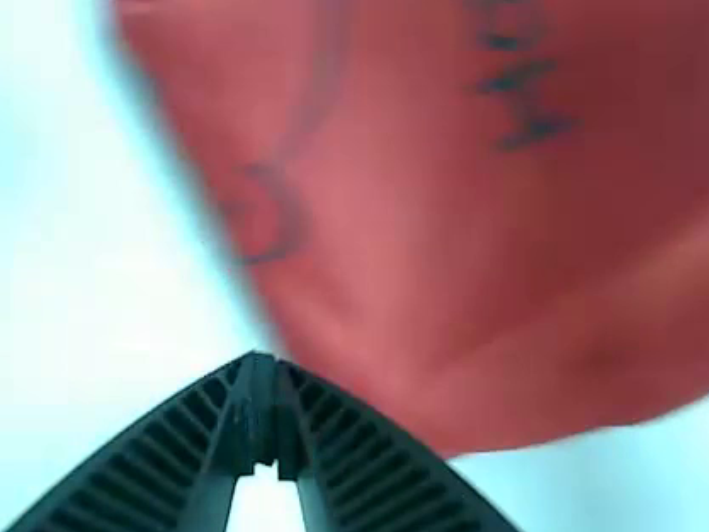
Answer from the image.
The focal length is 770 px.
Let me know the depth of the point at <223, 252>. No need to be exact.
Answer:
20 cm
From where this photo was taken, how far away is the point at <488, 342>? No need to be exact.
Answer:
21 cm
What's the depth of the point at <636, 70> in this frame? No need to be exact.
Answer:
19 cm
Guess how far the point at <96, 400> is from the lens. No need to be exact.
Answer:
21 cm
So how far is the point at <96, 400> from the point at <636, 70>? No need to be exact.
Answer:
17 cm
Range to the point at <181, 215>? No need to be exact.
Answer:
20 cm
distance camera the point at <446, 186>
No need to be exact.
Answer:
20 cm
